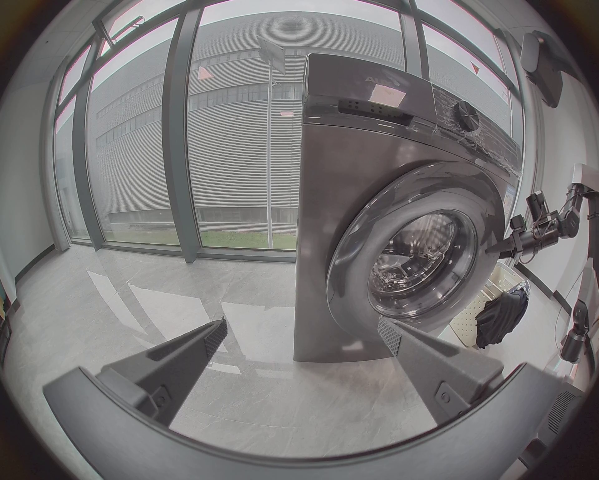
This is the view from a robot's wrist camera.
A string stretched from point (206, 159) to the machine at (400, 207) would measure 43.3 inches.
Of the machine at (400, 207) and point (431, 292), the shallower in depth is the machine at (400, 207).
Point (205, 175) sits 36.9 inches from the camera.
From the lens, point (255, 275) is about 39.4 inches away.
Seen from the camera, point (206, 159) lies at a depth of 35.1 inches.
Measured from the camera, point (261, 315) is 28.6 inches away.
The direct distance between point (205, 175) and point (236, 124) works out to 15.0 inches.
